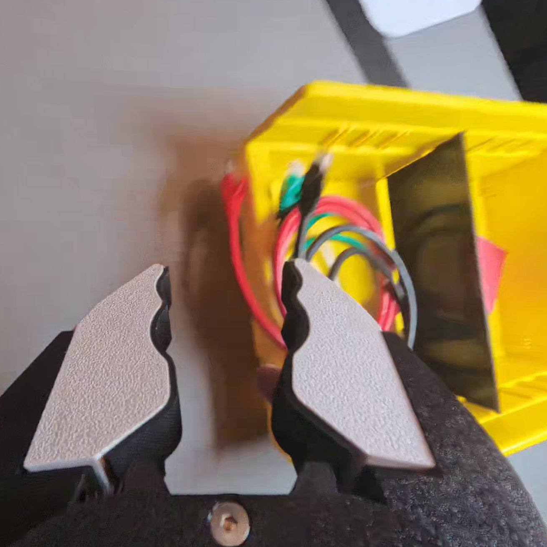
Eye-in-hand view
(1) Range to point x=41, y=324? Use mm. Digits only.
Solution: 192
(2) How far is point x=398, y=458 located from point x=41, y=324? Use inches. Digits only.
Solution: 8.4
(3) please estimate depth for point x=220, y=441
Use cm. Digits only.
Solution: 23.7
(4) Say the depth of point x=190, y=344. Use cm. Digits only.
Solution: 23.4
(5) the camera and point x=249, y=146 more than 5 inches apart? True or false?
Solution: True
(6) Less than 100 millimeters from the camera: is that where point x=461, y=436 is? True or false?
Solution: True
